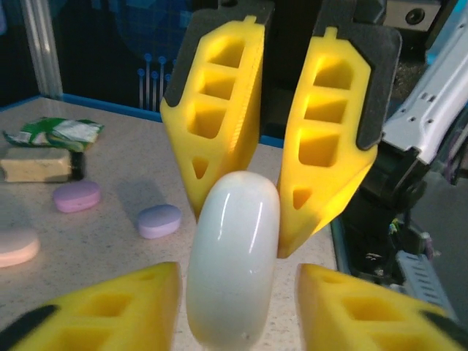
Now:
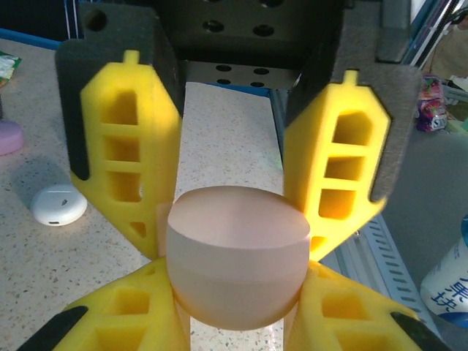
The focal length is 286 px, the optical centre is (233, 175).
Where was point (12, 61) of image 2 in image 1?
[97, 128]
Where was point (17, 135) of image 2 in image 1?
[96, 193]
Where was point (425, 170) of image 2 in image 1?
out of view
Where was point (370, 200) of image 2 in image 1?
moved
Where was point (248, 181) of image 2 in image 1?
hidden
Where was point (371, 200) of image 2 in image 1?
moved
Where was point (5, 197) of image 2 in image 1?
[82, 248]
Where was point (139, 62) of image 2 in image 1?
moved
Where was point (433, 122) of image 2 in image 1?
out of view
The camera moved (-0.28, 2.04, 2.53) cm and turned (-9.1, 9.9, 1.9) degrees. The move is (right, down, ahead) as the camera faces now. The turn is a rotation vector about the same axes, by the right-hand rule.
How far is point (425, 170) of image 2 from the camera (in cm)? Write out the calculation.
In image 1: out of view, so can't triangulate
Depth ≈ 54.9 cm
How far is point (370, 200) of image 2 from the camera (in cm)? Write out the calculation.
In image 1: it moved, so can't triangulate
Depth ≈ 8.7 cm
